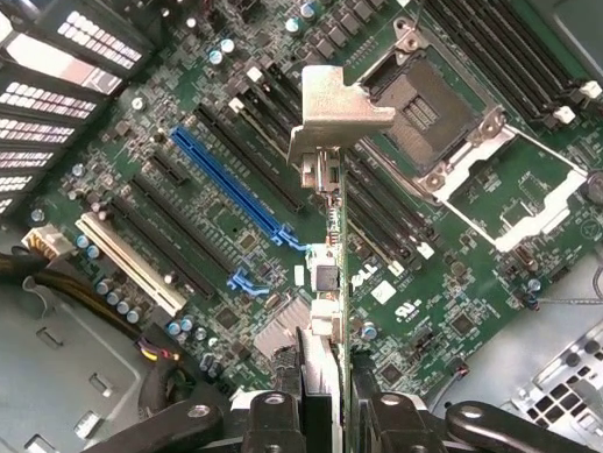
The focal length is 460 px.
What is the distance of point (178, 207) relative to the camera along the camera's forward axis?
0.978ft

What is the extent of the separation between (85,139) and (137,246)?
7.6 cm

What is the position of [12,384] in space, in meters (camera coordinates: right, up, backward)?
(-0.135, -0.074, -0.209)

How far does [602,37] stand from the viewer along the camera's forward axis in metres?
0.256

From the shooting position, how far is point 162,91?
28.8cm

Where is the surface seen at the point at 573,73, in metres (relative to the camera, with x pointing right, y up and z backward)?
(0.166, 0.093, -0.281)

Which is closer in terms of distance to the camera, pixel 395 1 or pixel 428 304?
pixel 395 1

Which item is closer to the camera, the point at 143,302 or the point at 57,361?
the point at 57,361

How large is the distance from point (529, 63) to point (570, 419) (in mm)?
226

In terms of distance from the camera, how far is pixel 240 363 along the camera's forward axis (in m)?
0.312

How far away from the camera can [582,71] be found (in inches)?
11.05

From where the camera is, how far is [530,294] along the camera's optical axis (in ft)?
0.983

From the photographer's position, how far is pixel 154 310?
30.6cm

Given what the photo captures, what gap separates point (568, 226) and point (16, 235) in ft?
1.184

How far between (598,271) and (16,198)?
36.7 cm

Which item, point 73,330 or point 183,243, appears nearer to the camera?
point 73,330

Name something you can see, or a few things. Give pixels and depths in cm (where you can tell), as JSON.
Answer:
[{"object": "gpu", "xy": [327, 262]}, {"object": "empty CPU socket", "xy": [428, 104], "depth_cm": 28.5}]

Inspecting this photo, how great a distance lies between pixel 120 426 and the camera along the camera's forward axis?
241 mm
